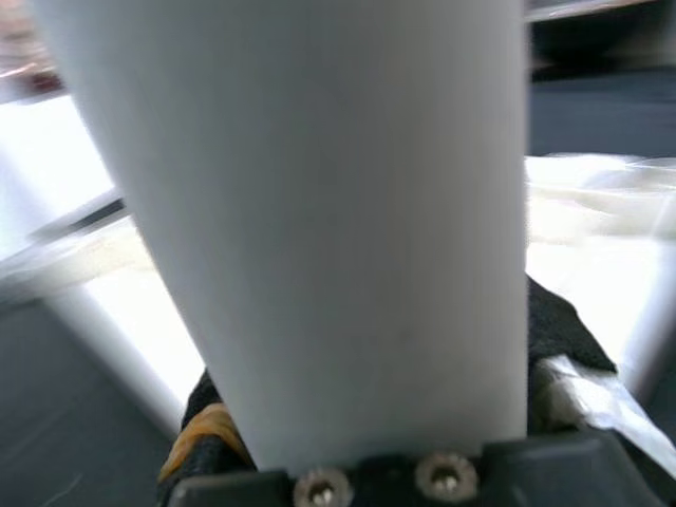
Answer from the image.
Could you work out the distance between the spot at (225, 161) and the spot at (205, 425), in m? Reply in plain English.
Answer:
The estimated distance from the spot at (205, 425) to the spot at (225, 161) is 0.047 metres.
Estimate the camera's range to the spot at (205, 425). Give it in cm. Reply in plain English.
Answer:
From the lens, the spot at (205, 425) is about 7.0 centimetres away.
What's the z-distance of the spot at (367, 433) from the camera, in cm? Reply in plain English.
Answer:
In this image, the depth of the spot at (367, 433) is roughly 6.2 centimetres.
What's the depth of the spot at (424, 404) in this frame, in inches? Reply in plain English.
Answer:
The spot at (424, 404) sits 2.4 inches from the camera.
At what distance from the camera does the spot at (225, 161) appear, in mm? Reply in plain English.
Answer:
The estimated depth of the spot at (225, 161) from the camera is 43 millimetres.
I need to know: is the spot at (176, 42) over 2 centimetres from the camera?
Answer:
Yes.
